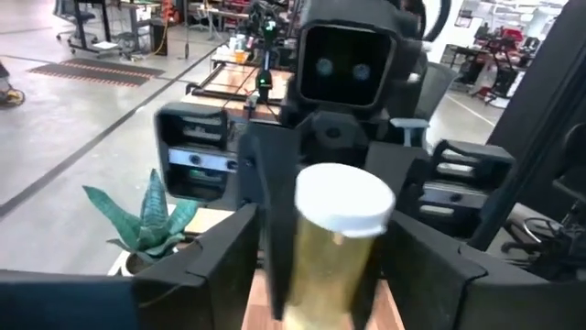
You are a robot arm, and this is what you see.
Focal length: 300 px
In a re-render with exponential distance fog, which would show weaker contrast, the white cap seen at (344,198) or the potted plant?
the potted plant

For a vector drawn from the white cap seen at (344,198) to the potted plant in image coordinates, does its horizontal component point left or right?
left

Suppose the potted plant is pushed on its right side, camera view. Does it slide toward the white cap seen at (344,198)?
no

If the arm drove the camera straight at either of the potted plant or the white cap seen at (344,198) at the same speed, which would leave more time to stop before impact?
the potted plant

